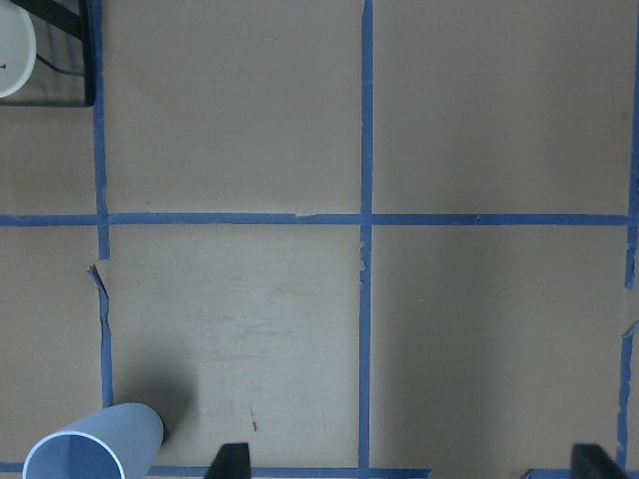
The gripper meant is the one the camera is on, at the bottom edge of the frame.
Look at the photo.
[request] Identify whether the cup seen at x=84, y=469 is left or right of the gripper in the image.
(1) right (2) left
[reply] (2)
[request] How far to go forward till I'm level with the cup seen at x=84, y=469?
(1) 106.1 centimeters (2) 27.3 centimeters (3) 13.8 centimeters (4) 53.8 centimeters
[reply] (2)
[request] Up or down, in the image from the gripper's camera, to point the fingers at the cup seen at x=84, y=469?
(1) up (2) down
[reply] (2)
